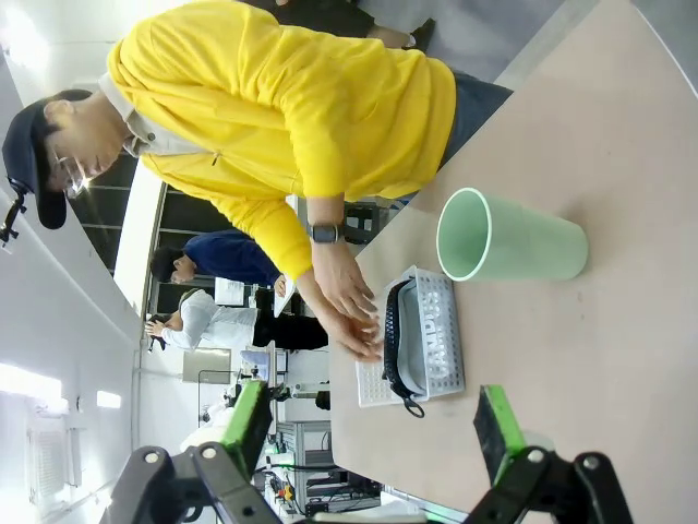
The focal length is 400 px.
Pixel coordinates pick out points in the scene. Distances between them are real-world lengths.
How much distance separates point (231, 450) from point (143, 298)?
5.610 meters

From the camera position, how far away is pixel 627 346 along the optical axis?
32.2 cm

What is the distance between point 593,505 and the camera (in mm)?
68

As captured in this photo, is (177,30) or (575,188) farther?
(177,30)

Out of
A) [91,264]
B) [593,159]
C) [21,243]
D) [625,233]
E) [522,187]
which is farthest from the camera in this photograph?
[91,264]

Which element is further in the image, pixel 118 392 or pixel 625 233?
pixel 118 392

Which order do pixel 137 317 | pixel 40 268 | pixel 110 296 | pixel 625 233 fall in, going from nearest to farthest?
pixel 625 233, pixel 40 268, pixel 110 296, pixel 137 317

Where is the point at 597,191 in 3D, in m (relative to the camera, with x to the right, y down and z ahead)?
(0.272, -0.087, 0.371)

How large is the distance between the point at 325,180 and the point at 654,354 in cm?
48.6

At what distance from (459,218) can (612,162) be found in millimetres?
186

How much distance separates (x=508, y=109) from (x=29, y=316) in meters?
3.016

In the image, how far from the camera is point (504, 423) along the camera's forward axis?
106 mm

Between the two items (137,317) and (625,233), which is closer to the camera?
(625,233)

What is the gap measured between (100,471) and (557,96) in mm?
4310

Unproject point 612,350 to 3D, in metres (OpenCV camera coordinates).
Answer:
(0.269, 0.082, 0.339)

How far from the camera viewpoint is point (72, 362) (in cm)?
278.9

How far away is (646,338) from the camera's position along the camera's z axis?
301mm

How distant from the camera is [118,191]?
4867 mm

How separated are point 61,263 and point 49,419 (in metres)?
1.290

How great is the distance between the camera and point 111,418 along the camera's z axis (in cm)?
363.0

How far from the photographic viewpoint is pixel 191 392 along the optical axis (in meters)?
5.249

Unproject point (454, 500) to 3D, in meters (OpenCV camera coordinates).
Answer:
(0.171, 0.377, 0.561)

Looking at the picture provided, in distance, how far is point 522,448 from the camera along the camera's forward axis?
0.094 metres
